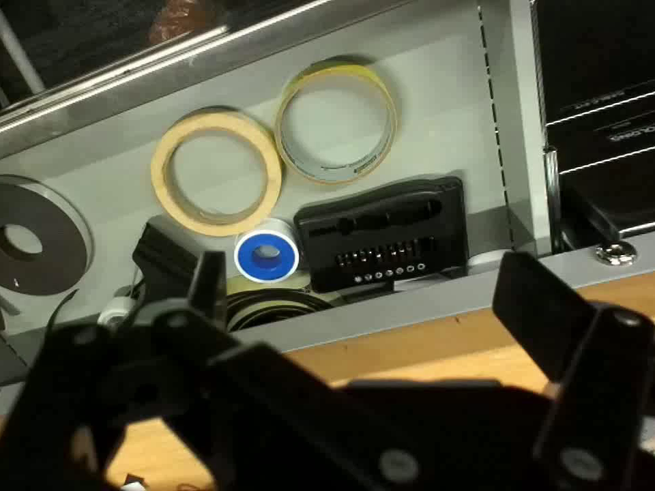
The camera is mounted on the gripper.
The black tool case at (380,232) sits 15.5 in from the camera.
The real-world length of the black tool case at (380,232) comes to approximately 5.2 in.
